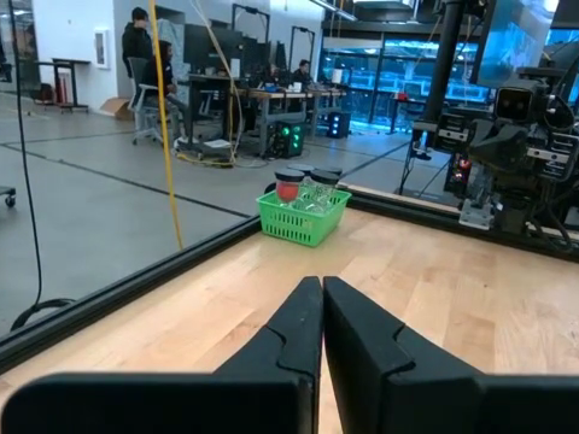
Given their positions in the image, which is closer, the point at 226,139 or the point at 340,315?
the point at 340,315

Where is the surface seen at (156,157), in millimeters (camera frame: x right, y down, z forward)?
(-1433, -639, 4164)

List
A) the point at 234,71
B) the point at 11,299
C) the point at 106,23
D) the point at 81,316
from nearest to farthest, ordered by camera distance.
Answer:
the point at 81,316 → the point at 11,299 → the point at 234,71 → the point at 106,23

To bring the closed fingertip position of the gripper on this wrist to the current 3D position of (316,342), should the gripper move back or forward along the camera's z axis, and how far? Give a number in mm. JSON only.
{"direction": "back", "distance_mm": 41}

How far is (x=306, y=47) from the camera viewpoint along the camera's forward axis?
4977 millimetres

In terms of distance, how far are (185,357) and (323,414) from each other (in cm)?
12.8

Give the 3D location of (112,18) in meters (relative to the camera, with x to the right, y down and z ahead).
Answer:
(-2.338, -2.620, 5.095)

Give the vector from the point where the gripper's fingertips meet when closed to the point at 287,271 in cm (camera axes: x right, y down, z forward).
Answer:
(-1.1, 5.1, 39.6)

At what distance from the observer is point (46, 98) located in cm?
549.1

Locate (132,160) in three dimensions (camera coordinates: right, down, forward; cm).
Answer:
(-159.3, -56.6, 391.1)

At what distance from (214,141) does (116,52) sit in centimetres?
230.5

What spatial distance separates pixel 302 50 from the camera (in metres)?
4.981

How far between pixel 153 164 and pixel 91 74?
2533 millimetres

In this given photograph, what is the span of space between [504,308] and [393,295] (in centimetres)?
13.5

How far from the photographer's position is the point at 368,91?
502.9cm

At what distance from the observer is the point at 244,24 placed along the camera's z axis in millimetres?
4763

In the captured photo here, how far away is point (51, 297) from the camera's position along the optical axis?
69.27 inches

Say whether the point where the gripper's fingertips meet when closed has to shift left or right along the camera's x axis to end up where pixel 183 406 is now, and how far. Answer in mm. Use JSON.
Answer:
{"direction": "left", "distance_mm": 17}

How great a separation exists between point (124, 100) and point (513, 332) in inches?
232.05

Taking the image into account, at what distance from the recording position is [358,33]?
16.103ft

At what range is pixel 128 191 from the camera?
126.71 inches

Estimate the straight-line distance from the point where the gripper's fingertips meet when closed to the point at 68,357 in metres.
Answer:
0.303

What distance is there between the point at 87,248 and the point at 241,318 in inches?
83.95

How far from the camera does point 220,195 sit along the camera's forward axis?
3158 millimetres

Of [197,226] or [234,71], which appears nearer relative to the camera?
[197,226]

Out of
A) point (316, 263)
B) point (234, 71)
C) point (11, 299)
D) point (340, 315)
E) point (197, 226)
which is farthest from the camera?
point (234, 71)

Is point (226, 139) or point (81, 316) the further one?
point (226, 139)
